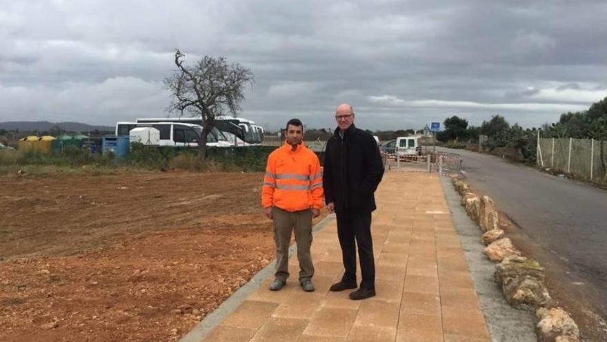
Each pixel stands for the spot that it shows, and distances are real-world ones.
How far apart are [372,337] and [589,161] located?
2221 centimetres

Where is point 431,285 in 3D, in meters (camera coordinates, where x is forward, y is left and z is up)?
(5.69, -1.36, -1.21)

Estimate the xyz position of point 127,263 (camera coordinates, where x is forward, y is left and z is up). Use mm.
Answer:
(6641, 2178, -1147)

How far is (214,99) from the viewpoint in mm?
27250

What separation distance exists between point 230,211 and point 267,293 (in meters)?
6.66

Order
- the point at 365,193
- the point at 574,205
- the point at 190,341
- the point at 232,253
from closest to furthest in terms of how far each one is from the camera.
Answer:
1. the point at 190,341
2. the point at 365,193
3. the point at 232,253
4. the point at 574,205

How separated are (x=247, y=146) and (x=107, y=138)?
745 cm

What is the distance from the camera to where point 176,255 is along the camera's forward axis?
7.01 meters

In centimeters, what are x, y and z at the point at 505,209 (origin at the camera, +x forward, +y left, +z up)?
(1311, -496, -93)

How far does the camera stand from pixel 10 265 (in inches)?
263

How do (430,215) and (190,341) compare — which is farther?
(430,215)

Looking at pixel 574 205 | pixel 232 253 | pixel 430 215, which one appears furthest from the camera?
pixel 574 205

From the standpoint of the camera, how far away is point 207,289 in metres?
5.50

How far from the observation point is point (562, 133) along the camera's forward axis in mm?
35125

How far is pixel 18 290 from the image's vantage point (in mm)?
5508

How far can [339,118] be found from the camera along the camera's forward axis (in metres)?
5.04

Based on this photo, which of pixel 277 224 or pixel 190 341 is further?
pixel 277 224

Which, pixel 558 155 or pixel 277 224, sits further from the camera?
pixel 558 155

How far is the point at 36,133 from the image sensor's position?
5334 centimetres

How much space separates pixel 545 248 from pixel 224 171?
18.5m

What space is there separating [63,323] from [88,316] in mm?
216

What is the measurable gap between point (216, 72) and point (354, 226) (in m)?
23.5

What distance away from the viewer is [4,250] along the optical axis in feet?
27.7
